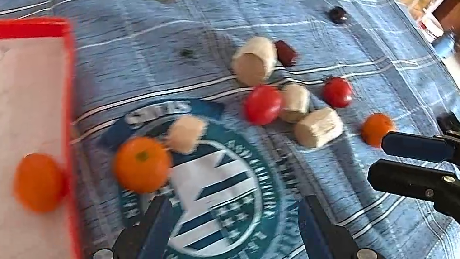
For the tray near 30,115 to be centred across the width of the image, it must move to the right.
Relative to the red tomato near 262,104, the tray near 30,115 is on the left in the image.
